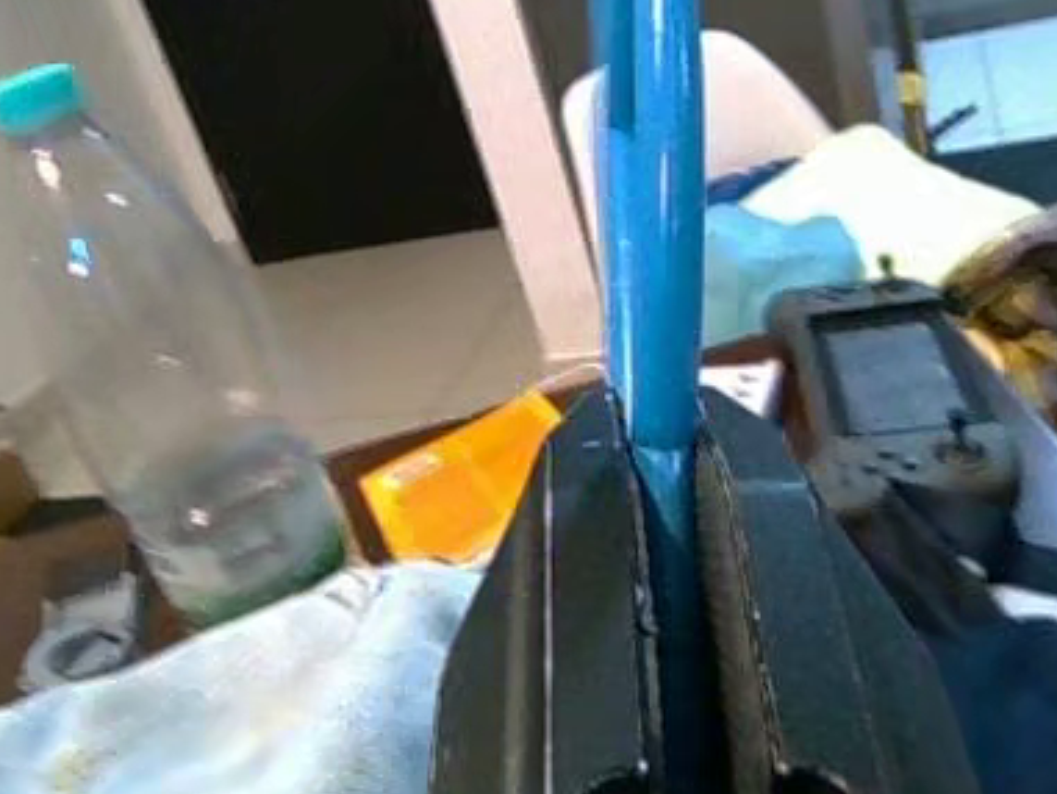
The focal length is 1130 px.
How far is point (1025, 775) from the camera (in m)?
0.297
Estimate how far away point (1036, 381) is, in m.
0.986
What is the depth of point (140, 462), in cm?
40.2
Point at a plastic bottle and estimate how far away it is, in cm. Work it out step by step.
Pixel: (156, 348)
Opposite edges: (54, 371), (256, 295)
Size in the image = sqrt((256 - 54)^2 + (371 - 295)^2) = 216 px
Actual size ≈ 7.5 cm
Depth = focal length * actual size / size in the image = 1130 * 7.5 / 216 = 39.2 cm
